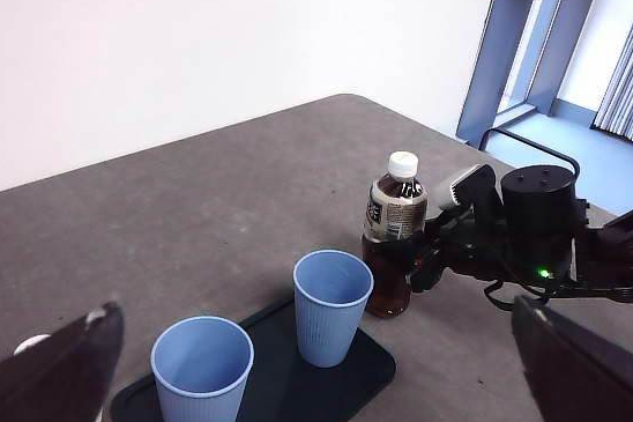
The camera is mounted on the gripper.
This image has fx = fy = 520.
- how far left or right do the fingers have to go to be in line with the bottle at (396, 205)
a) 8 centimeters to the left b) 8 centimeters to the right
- b) 8 centimeters to the right
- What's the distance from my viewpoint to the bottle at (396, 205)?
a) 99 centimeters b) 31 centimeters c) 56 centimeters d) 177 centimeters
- c) 56 centimeters
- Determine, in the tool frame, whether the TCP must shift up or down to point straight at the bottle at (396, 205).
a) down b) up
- a) down
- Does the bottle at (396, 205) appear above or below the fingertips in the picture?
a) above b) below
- a) above
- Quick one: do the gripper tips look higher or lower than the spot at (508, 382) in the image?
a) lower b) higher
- b) higher
